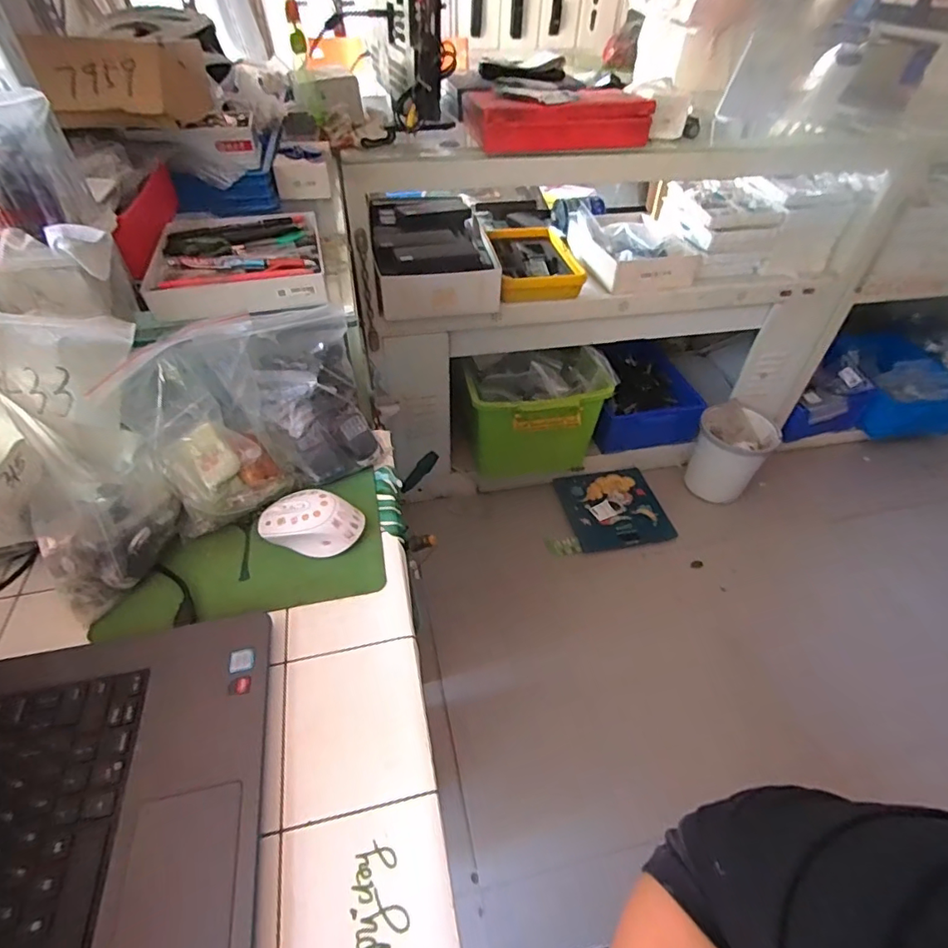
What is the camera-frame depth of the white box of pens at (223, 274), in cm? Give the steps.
Opposite edges: (140, 286), (323, 267)
True span across the line of sight ≈ 20.3 cm
Apparent span = √((323 − 140)² + (286 − 267)²) = 184 px
Focal length ≈ 520 px
Distance from the camera = focal length × true span / apparent span = 520 × 20.3 / 184 = 57.4 cm
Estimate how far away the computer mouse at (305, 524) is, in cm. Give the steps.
Opposite edges: (257, 523), (366, 523)
True span across the line of sight ≈ 10.6 cm
Apparent span = 366 − 257 = 109 px
Distance from the camera = focal length × true span / apparent span = 520 × 10.6 / 109 = 50.6 cm
